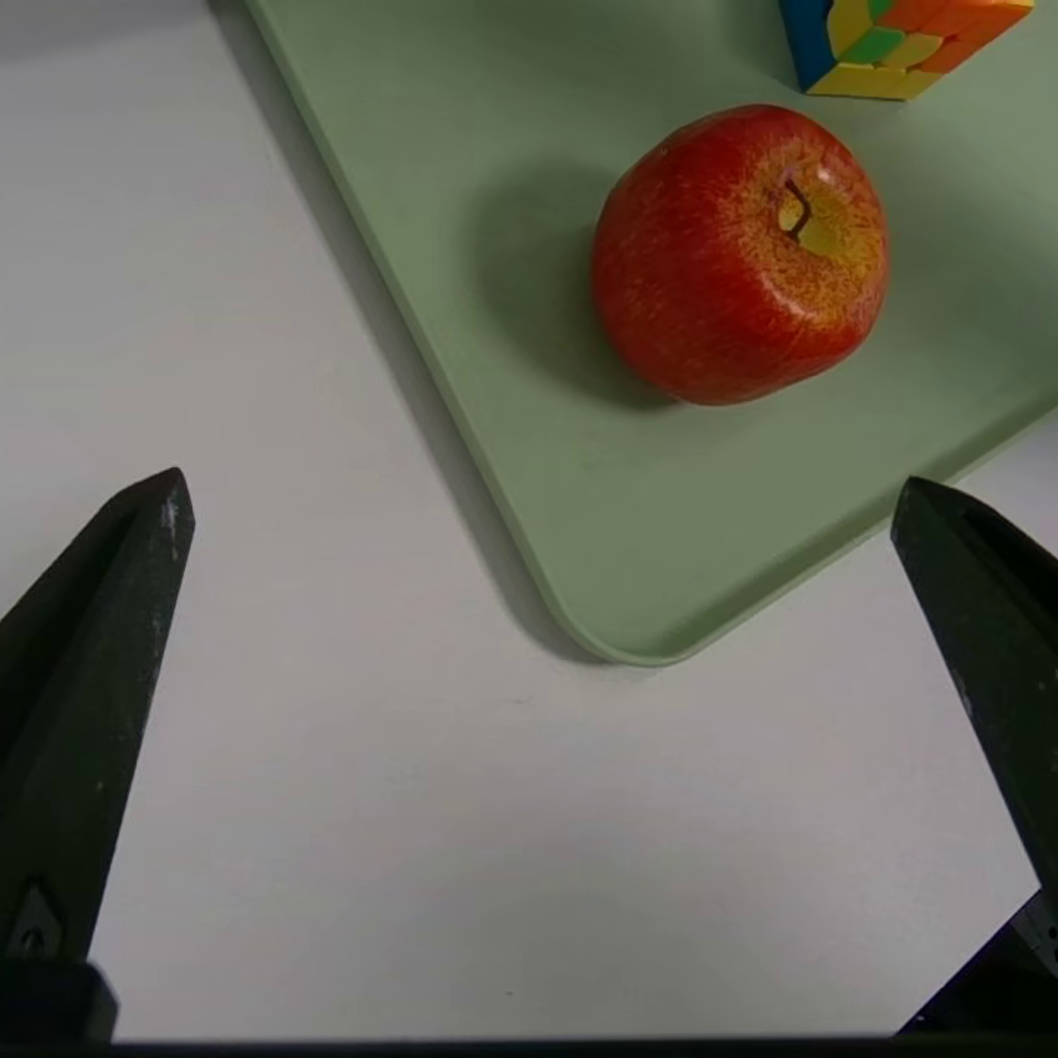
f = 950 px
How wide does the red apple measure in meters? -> 0.080 meters.
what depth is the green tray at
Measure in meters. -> 0.287 meters.
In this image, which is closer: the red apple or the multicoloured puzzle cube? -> The red apple.
